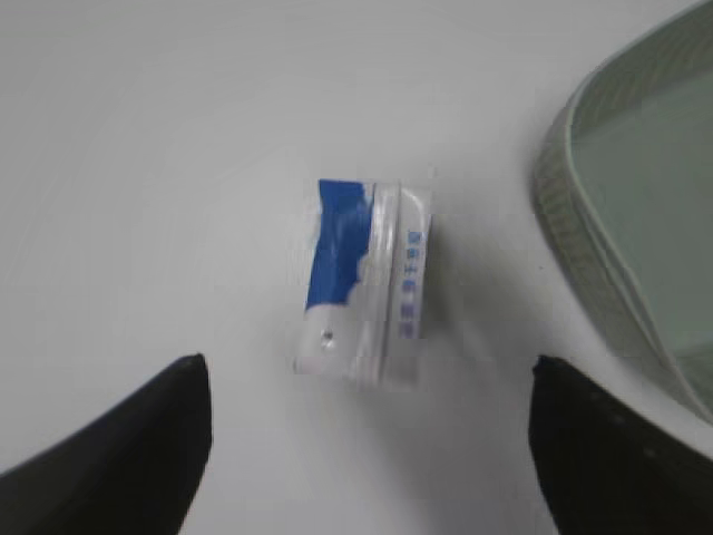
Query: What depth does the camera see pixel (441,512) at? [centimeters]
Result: 27.4 cm, roughly.
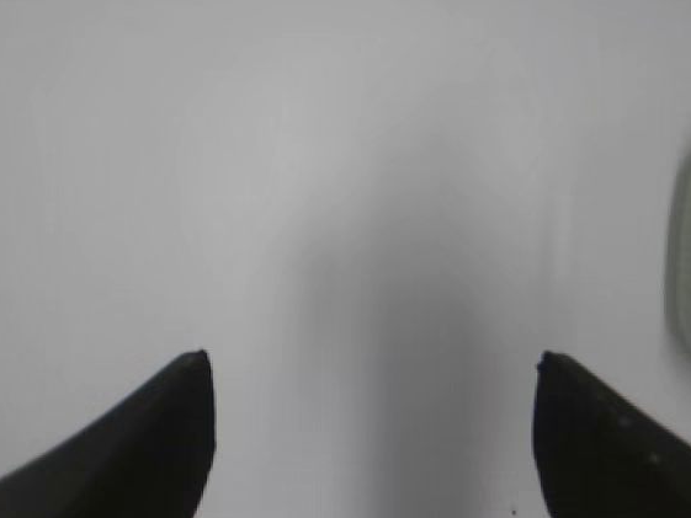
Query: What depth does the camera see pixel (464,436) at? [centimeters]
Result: 33.4 cm, roughly.
